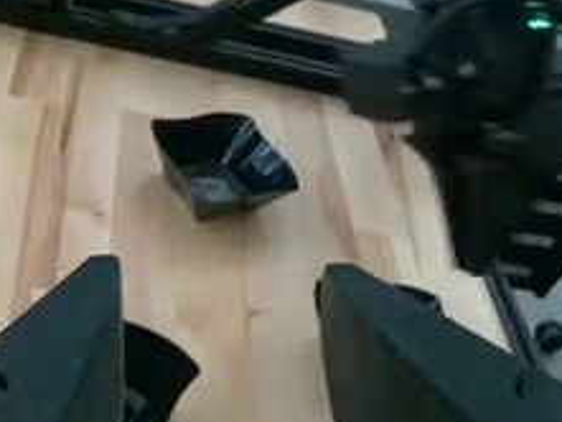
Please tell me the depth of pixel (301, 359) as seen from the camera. 51.2 cm
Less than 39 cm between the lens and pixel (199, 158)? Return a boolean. False
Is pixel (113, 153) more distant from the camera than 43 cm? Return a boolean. True
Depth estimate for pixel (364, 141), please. 71.7 cm
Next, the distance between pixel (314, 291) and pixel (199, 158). 12.3 cm
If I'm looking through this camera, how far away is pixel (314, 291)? 55.9 cm
